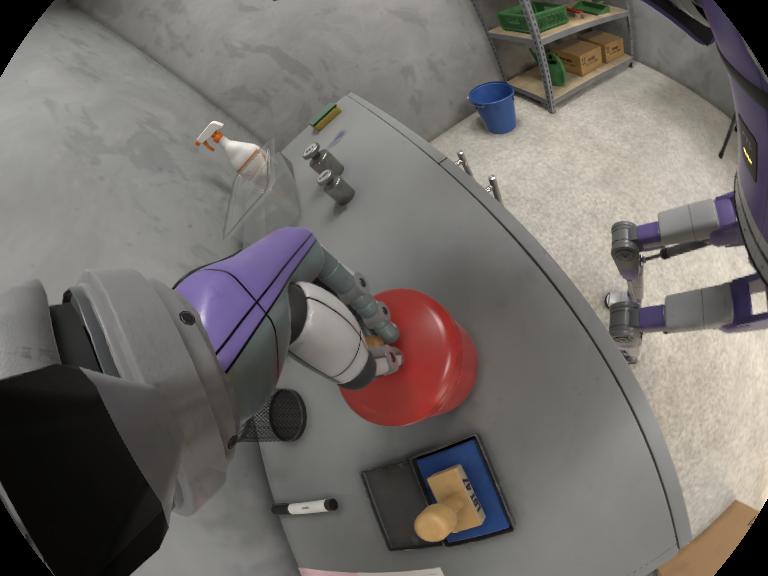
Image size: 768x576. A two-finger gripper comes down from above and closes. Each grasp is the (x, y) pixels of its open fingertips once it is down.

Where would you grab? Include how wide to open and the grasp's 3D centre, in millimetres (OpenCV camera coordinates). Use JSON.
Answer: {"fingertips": [[324, 199], [347, 174]], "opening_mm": 58, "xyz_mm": [-82, -172, 422]}

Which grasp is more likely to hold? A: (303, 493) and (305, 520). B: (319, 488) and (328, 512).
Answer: A

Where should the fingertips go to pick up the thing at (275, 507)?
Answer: [[299, 495], [307, 518]]

